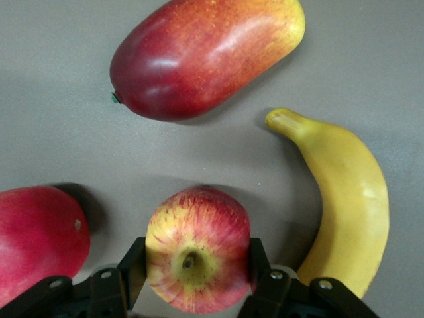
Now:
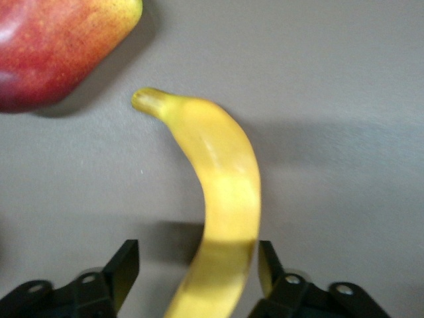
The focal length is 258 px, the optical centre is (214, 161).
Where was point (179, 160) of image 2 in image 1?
[295, 176]
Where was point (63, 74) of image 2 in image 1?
[229, 93]
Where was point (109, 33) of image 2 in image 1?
[274, 59]
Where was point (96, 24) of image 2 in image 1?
[269, 51]
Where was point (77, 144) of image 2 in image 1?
[203, 151]
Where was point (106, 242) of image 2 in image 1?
hidden
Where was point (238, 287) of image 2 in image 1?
hidden
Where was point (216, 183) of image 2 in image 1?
[352, 207]
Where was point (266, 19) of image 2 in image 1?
[399, 55]
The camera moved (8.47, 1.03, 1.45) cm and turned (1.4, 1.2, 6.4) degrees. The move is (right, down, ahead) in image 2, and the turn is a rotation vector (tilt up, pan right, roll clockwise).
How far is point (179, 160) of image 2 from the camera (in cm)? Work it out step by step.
Same point in image 1: (295, 176)
Lens distortion: small
Corrected for the turn = (295, 176) rotated by (-1.4, -1.2, -6.4) degrees = (291, 173)
Disparity in x = 291 - 179 = 112 px
Pixels from centre = 291 - 214 = 77 px
Depth = (focal length * move right - pixels from centre * move ahead) / disparity = (258 * 8.47 - 77 * 1.45) / 112 = (2185.26 - 111.65) / 112 = 2073.61 / 112 = 18.5 cm
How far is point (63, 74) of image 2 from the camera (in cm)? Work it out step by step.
Same point in image 1: (229, 93)
Lens distortion: small
Corrected for the turn = (229, 93) rotated by (-1.4, -1.2, -6.4) degrees = (216, 99)
Disparity in x = 216 - 63 = 153 px
Pixels from centre = 216 - 214 = 2 px
Depth = (focal length * move right - pixels from centre * move ahead) / disparity = (258 * 8.47 - 2 * 1.45) / 153 = (2185.26 - 2.9) / 153 = 2182.36 / 153 = 14.3 cm
